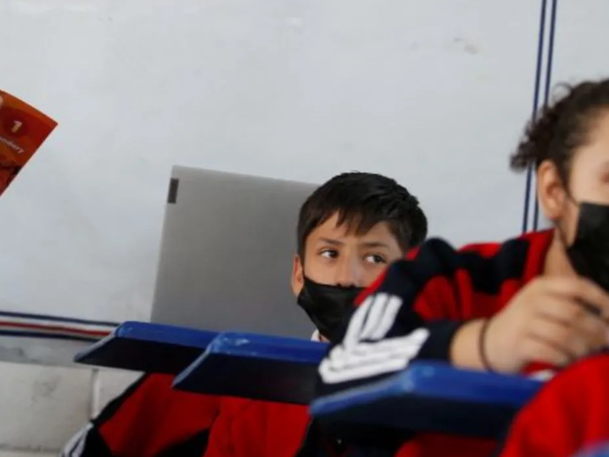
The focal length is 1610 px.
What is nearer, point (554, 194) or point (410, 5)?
point (554, 194)

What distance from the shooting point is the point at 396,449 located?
5.66 feet

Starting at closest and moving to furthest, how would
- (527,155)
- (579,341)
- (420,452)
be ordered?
(579,341)
(420,452)
(527,155)

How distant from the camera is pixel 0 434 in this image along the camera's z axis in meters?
3.23

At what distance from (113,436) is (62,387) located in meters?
0.45

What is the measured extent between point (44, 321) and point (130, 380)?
0.68 feet

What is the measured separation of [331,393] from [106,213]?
1.74 m

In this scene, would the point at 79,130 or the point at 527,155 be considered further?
the point at 79,130

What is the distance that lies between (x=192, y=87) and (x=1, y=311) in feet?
1.93

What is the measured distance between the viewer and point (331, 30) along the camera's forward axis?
326cm

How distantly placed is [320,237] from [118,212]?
88 centimetres

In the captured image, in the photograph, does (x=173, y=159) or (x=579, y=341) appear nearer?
(x=579, y=341)

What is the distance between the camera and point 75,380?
10.6 ft

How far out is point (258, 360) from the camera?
5.39ft

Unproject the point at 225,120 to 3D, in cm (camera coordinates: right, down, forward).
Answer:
(-16, -22, 323)

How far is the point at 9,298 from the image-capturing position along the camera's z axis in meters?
3.18

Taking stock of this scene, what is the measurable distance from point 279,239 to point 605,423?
178cm

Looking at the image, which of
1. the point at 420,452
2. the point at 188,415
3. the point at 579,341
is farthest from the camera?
the point at 188,415

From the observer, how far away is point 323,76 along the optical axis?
10.7 feet

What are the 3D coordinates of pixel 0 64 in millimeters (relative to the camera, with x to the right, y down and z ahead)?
(-603, -326, 3157)

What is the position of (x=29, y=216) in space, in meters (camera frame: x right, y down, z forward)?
(-0.54, -0.02, 3.18)

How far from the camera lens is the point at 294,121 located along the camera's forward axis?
325 cm

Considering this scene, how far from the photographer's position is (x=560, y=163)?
65.8 inches
